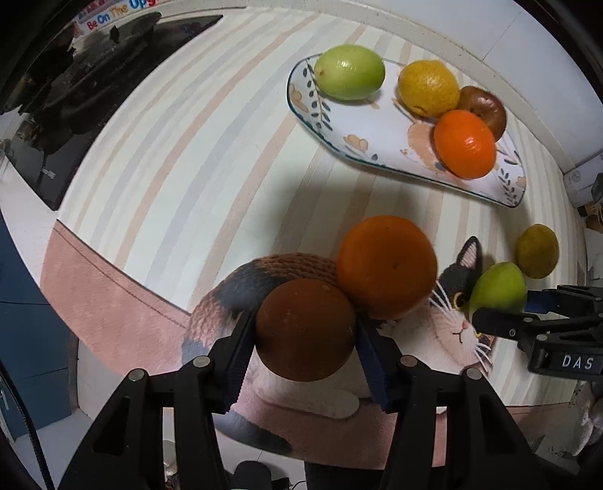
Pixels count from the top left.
what is distance of the surface at 113,191 to the camera
a. 0.077 meters b. 0.038 meters c. 0.019 meters d. 0.156 meters
-> d.
From the viewpoint of this shot, is the cat-print mat near 151,170 under 0.07 meters away?
a. No b. Yes
-> a.
Range to the surface at 302,320?
a. 0.049 meters b. 0.096 meters
-> b.
Of the brown round fruit near 305,330 and the surface at 131,258, which lies nearer to the camera?
a. the brown round fruit near 305,330 b. the surface at 131,258
-> a.
Quick one: the surface at 329,424 nearer the lens than the loose orange near 386,266?
a. No b. Yes
-> a.
